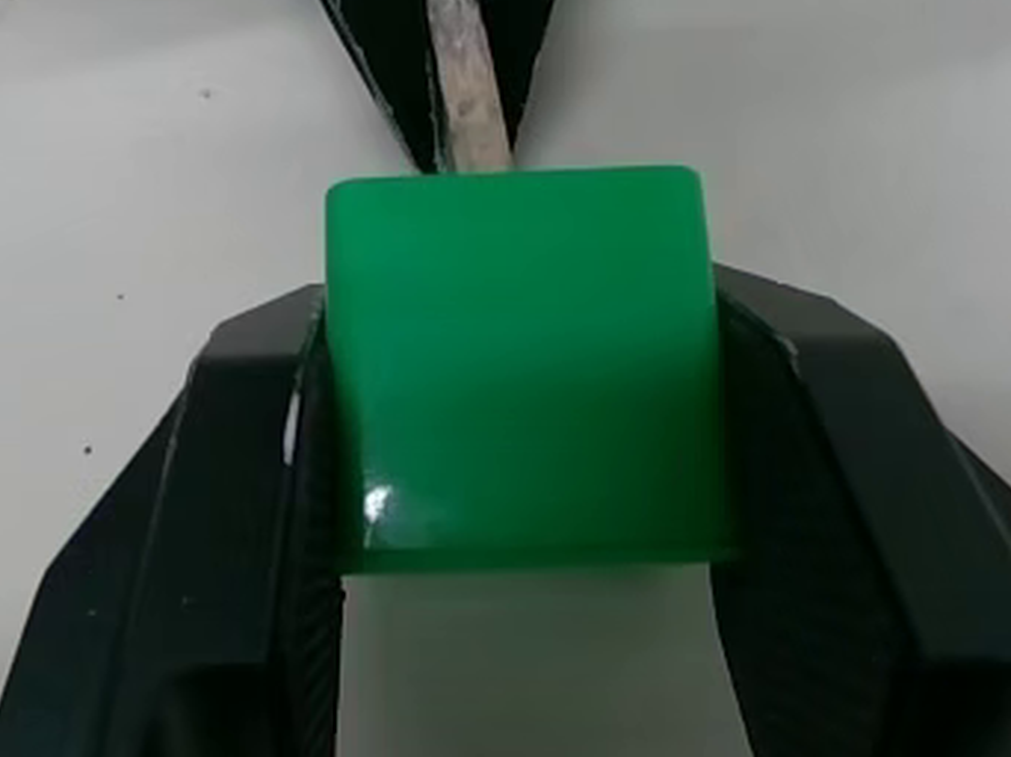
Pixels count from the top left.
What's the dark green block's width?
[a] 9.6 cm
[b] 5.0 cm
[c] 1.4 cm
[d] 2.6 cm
[d] 2.6 cm
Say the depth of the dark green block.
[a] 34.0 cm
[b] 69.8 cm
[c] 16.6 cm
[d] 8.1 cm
[d] 8.1 cm
